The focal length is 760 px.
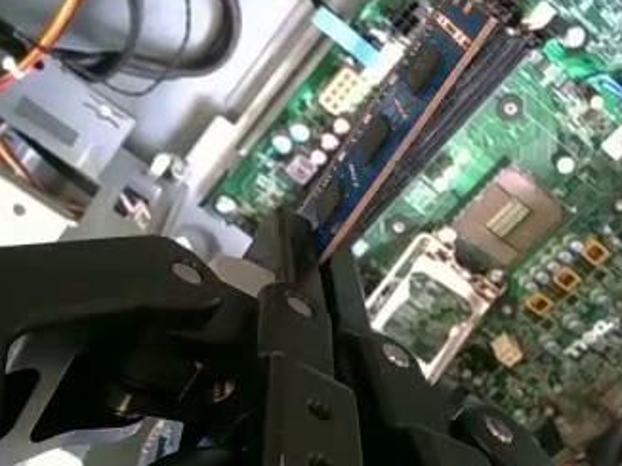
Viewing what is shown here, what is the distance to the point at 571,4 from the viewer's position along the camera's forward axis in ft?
1.094

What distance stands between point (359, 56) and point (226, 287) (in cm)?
22.0

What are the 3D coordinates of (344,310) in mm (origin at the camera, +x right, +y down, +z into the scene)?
(6, 14, 133)

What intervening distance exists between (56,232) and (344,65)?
6.47 inches

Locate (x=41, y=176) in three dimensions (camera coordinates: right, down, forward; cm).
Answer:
(-12.5, -2.6, 34.6)

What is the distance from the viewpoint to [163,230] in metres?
0.312

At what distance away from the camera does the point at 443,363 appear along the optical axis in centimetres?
38.5

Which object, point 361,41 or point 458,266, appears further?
point 458,266

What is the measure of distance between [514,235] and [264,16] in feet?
0.521

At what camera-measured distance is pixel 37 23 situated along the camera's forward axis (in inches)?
13.43

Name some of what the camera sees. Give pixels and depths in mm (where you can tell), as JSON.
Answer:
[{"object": "board", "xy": [615, 188], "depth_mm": 368}, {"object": "ram", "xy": [395, 111]}]

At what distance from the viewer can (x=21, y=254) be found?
0.309 feet

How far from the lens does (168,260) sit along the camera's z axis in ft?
0.367

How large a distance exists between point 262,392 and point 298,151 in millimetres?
272

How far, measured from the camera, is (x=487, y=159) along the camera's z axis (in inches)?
14.24

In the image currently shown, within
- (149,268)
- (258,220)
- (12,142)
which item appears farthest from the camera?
(258,220)

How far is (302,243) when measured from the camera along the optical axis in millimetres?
151

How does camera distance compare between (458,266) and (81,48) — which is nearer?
(81,48)
